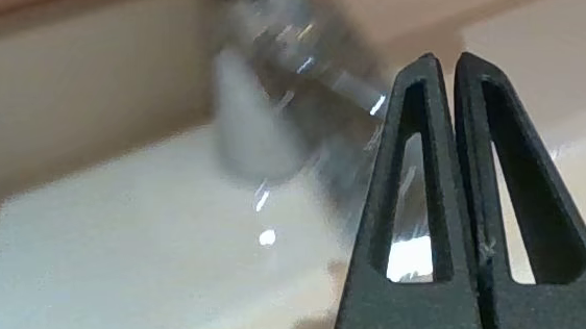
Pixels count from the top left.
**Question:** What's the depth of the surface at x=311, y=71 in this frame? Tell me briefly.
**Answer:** 239mm.

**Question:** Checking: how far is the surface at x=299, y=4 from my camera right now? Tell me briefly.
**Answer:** Roughly 256mm.

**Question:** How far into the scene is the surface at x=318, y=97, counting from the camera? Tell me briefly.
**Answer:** Around 238mm.

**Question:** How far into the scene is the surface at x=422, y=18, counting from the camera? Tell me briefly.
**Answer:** About 390mm from the camera.

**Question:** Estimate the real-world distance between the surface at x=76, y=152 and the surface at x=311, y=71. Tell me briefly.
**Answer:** About 160mm, straight-line.

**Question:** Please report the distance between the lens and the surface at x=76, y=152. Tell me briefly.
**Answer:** Maybe 350mm.

